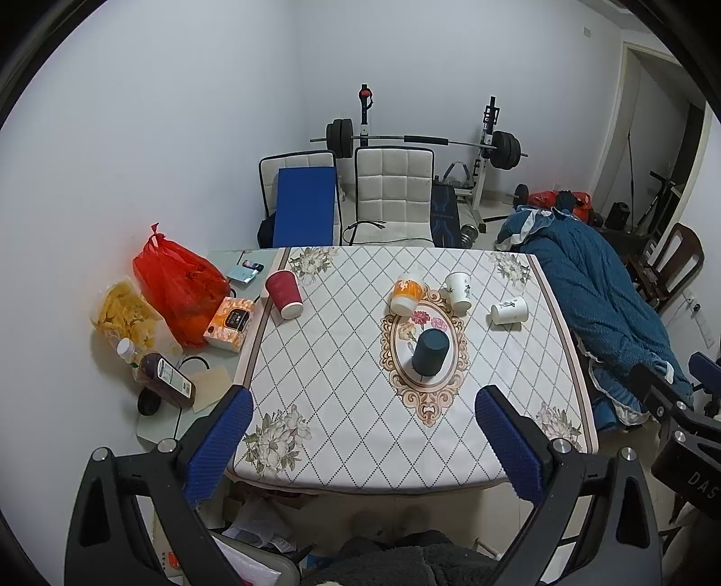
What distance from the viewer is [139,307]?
466 millimetres

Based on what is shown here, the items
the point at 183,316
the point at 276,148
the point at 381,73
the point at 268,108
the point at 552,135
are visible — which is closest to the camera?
the point at 183,316

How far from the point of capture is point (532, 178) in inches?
83.92

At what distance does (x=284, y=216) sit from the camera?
4.058ft

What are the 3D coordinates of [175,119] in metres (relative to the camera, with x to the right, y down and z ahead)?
(-0.568, -0.565, 0.548)

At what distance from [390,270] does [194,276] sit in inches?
21.27

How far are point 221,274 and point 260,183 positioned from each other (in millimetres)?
747

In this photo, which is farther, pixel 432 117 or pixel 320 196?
pixel 432 117

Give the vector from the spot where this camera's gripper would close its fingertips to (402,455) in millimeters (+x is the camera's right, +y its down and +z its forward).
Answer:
(78, 257, 346)

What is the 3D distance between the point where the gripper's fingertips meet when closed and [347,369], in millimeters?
486

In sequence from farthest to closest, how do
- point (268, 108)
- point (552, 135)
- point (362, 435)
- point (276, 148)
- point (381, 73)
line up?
point (552, 135)
point (381, 73)
point (276, 148)
point (268, 108)
point (362, 435)

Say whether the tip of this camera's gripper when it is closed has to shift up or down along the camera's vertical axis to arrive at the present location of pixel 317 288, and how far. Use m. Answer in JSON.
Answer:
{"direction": "up", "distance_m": 0.081}

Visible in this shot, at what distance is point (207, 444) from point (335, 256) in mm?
789

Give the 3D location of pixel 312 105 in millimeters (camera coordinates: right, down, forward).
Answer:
(-396, -1605, 1776)

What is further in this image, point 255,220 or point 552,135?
point 552,135

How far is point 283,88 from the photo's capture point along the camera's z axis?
50.37 inches

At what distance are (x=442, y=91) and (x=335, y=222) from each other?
1.508m

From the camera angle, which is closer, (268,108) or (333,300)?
(333,300)

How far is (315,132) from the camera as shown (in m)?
1.958

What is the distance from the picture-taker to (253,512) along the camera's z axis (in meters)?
0.764

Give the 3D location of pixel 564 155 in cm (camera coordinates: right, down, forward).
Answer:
(196.7, -145.9, 184.8)

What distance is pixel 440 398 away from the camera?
0.549 meters

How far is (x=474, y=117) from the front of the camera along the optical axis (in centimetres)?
177.5

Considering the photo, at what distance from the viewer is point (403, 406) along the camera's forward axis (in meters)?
0.543

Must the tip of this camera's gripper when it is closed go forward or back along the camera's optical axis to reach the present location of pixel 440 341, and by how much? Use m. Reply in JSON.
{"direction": "forward", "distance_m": 0.394}

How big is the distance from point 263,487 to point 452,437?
42.4cm

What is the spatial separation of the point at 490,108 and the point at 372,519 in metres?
2.593
